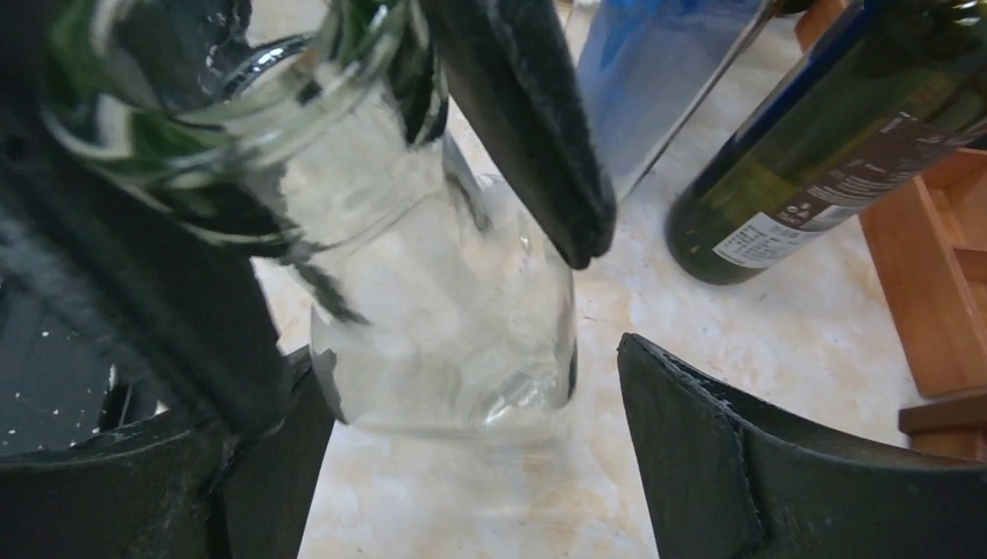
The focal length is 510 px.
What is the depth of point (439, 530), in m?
0.25
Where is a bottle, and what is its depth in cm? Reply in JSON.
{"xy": [875, 107], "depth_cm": 19.9}
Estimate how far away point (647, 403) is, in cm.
12.1
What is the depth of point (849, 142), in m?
0.21
